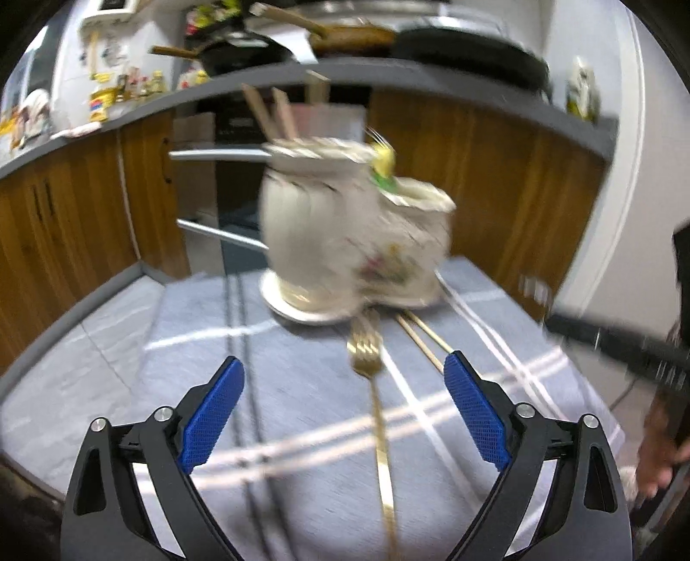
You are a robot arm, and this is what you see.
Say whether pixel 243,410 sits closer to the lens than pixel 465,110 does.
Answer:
yep
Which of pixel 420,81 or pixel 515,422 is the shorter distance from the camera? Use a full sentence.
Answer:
Weighing pixel 420,81 against pixel 515,422 for camera distance, the nearer is pixel 515,422.
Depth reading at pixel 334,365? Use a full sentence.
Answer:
Relative to the camera, pixel 334,365 sits at a depth of 8.2in.
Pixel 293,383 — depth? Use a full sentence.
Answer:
The range from the camera to pixel 293,383 is 7.4in.
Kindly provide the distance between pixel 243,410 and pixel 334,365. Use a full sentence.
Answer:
Between pixel 243,410 and pixel 334,365, the distance is 3.2in.
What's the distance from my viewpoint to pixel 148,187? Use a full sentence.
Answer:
From the viewpoint of this photo, pixel 148,187 is 28.1in away.
